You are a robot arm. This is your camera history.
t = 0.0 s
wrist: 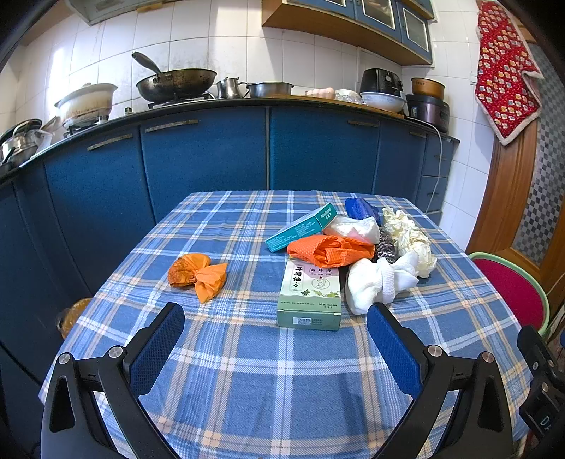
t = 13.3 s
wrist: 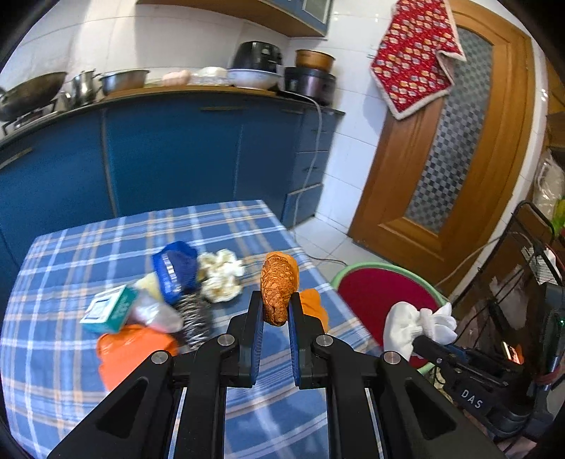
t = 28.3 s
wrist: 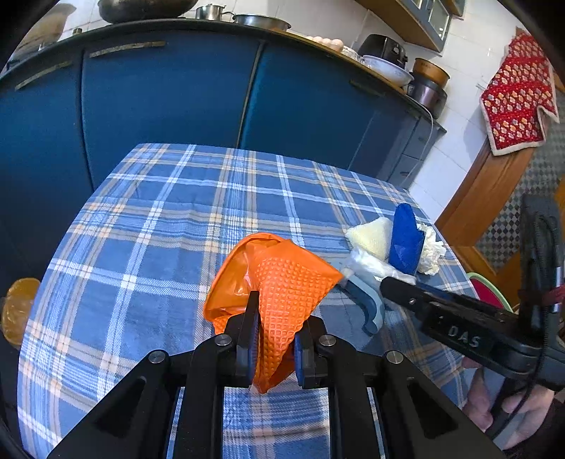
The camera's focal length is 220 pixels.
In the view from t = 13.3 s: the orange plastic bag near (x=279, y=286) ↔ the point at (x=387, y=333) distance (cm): 13.7
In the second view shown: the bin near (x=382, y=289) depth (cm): 43.5
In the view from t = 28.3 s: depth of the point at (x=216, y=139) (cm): 47.2
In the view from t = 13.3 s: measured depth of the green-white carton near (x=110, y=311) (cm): 15.4
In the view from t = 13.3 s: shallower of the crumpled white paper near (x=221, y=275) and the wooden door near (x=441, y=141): crumpled white paper
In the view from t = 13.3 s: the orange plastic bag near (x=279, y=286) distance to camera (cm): 11.6
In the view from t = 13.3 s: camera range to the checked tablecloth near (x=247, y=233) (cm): 38.6
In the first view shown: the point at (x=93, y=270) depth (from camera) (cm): 57.3
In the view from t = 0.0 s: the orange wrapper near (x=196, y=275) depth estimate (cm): 23.3
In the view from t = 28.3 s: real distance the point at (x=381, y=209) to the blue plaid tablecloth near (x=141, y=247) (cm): 33.8
